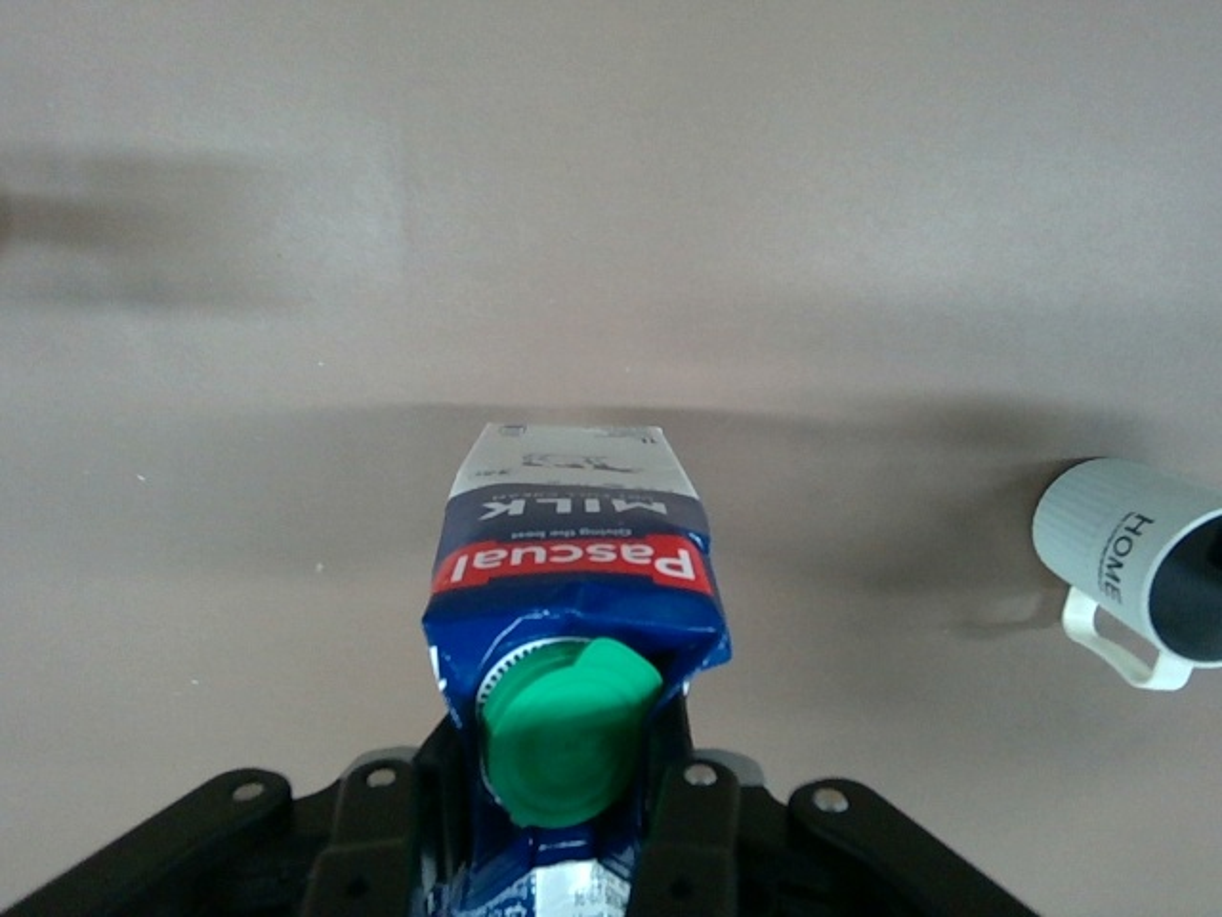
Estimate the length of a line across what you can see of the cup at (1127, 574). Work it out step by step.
Physical span: about 11.5 cm
Edges: (1127, 461), (1127, 679)
Span in the image = 679 - 461 = 218 px
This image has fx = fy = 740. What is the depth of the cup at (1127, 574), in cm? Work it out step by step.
Depth = focal length * physical span / span in the image = 740 * 11.5 / 218 = 39.0 cm
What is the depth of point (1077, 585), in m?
0.397
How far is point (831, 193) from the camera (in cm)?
38.3
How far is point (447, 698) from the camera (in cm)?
13.7
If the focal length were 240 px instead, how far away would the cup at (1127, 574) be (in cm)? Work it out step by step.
Depth = focal length * physical span / span in the image = 240 * 11.5 / 218 = 12.7 cm
